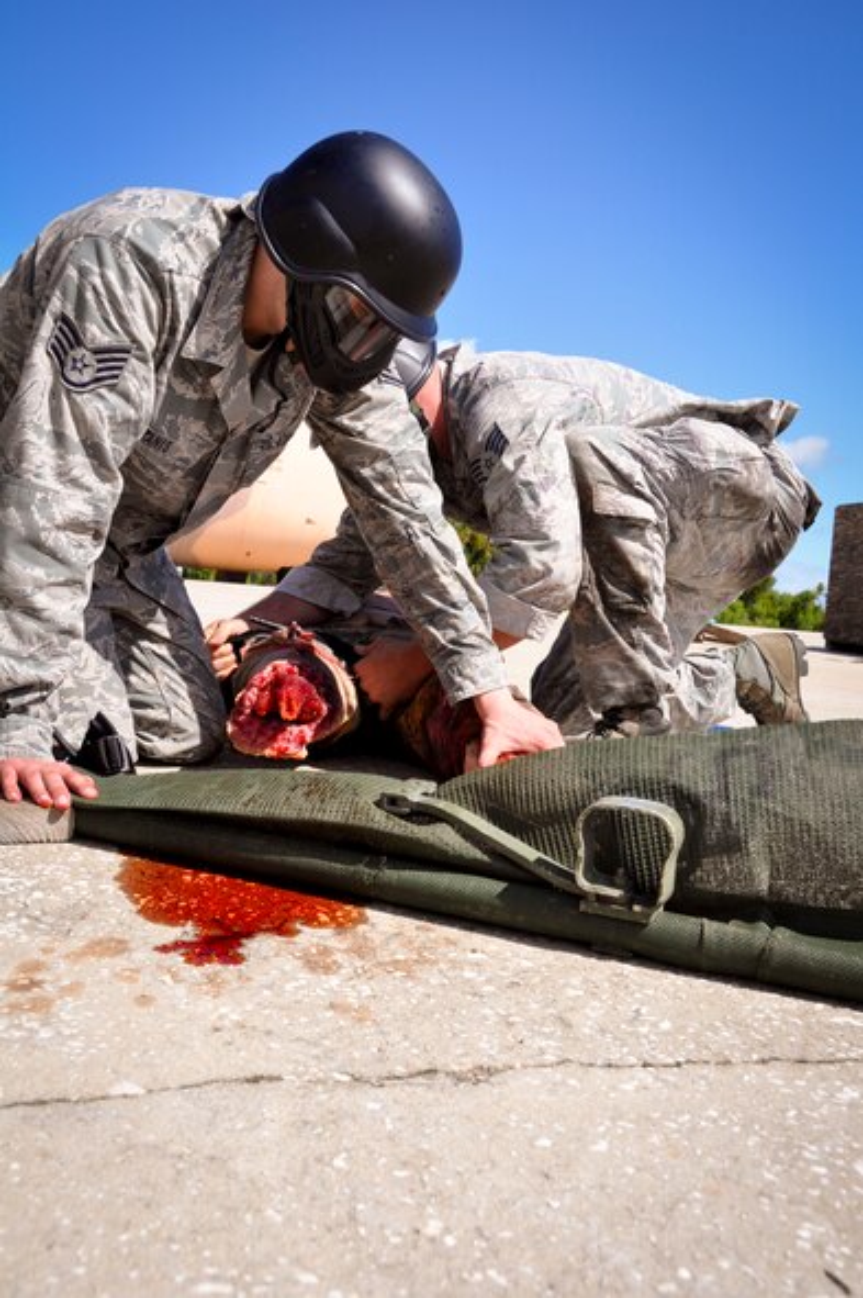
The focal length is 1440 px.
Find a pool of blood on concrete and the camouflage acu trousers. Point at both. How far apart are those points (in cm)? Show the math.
Pool of blood on concrete: pixel (225, 910), depth ≈ 144.3 cm
Camouflage acu trousers: pixel (666, 567), depth ≈ 250.4 cm
Offset in the image plane ≈ 73.4 cm
Depth offset = 250.4 − 144.3 = 106.1 cm
Total distance = √(offset in the image plane² + depth offset²) = √(73.4² + 106.1²) = 129.0 cm
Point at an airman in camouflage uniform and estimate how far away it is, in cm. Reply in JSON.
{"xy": [602, 530], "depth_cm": 231.8}
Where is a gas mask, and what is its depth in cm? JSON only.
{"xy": [337, 334], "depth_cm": 178.1}
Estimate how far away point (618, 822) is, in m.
1.402
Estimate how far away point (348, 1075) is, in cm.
118.6
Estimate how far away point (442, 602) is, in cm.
196.2
